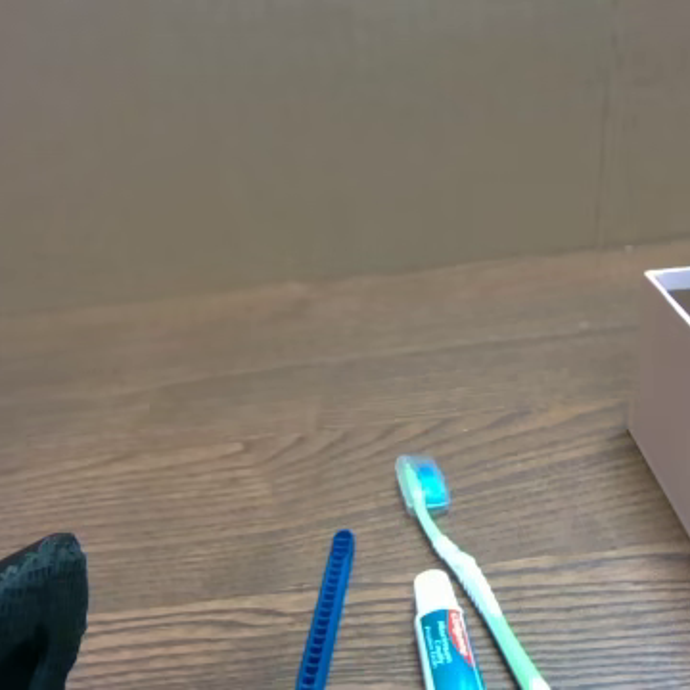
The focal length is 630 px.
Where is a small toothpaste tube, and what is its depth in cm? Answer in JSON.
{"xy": [447, 658], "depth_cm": 23.7}
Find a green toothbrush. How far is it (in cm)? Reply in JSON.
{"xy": [422, 480], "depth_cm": 33.5}
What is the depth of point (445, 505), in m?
0.328
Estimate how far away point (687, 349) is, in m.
0.282
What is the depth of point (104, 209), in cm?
55.9
